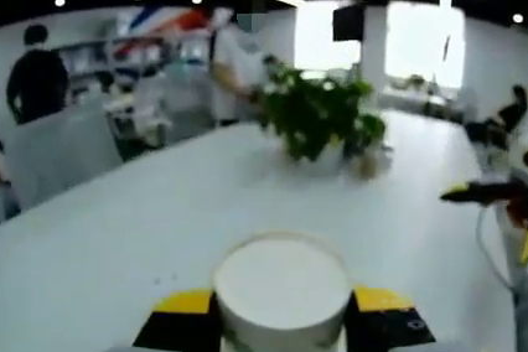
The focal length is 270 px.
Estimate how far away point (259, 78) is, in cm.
147.0
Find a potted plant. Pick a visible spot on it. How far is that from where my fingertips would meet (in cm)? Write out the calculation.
Where the fingertips would meet: at (270, 278), depth ~ 12.4 cm
Potted plant: at (319, 119), depth ~ 67.4 cm
Ahead = object depth - fingertip depth = 67.4 - 12.4 = 55.0 cm
Right of the fingertips ~ 11.7 cm
Down from the fingertips ~ -19.8 cm
Straight-line distance = sqrt(ahead**2 + right**2 + down**2) = sqrt(55.0**2 + 11.7**2 + (-19.8)**2) = 59.6 cm
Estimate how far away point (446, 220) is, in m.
0.562
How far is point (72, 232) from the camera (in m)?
0.503
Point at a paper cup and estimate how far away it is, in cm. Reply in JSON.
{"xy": [283, 286], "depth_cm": 8.7}
